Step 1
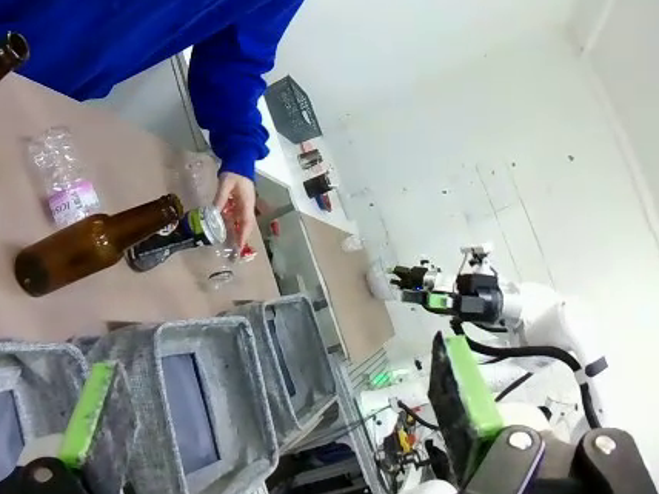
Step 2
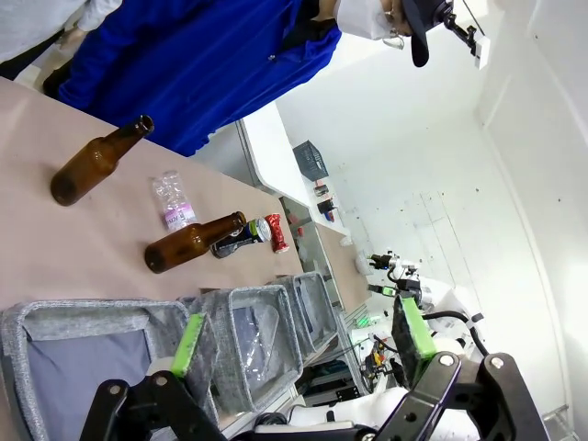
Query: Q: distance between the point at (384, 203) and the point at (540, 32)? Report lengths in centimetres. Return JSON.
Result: {"value_cm": 239}
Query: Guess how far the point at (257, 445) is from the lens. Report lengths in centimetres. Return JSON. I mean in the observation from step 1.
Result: {"value_cm": 77}
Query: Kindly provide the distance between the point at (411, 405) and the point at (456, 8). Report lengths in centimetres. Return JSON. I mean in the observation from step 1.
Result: {"value_cm": 205}
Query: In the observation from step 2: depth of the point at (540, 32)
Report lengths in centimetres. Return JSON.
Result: {"value_cm": 159}
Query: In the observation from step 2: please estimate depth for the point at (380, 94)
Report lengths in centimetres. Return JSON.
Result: {"value_cm": 257}
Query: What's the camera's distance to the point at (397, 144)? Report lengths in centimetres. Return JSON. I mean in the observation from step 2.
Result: {"value_cm": 354}
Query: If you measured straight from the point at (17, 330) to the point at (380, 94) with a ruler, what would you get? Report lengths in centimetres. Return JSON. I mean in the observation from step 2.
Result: {"value_cm": 281}
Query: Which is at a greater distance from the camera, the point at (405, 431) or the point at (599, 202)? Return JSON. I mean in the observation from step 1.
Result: {"value": "point at (599, 202)"}
